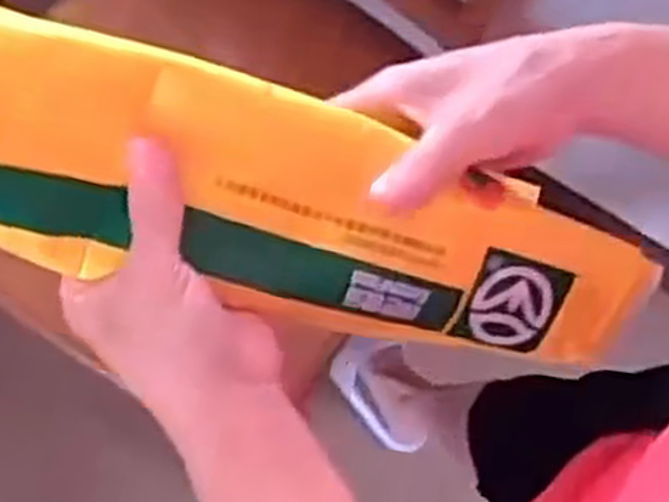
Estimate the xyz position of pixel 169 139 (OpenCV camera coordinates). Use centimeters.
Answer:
(-6.3, -4.2, 39.9)

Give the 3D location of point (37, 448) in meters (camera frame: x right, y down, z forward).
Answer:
(-0.378, 0.252, 1.308)

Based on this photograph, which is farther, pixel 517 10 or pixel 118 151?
pixel 517 10

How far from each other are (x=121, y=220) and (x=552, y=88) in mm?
181

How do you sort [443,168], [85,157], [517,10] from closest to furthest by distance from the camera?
[85,157]
[443,168]
[517,10]

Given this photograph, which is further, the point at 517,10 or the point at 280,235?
the point at 517,10

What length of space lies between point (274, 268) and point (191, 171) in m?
0.05

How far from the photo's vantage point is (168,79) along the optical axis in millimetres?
392

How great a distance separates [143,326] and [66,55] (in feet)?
0.34

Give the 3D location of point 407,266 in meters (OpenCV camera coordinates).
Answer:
(0.030, 0.006, 0.440)

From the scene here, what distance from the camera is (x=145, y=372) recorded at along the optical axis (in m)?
0.40

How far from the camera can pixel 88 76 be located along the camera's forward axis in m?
0.37

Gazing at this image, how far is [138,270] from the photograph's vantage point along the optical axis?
1.291 ft

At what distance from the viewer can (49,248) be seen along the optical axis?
0.40 m

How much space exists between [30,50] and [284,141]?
108mm

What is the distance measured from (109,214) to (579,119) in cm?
20.0

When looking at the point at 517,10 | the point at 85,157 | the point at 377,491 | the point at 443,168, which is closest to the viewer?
the point at 85,157

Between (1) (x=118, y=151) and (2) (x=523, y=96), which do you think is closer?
(1) (x=118, y=151)

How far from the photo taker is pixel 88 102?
1.229 ft

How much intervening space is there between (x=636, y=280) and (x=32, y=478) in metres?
1.02

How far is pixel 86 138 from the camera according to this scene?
0.38 meters

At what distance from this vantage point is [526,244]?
0.46m

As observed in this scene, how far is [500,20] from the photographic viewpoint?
0.91 metres
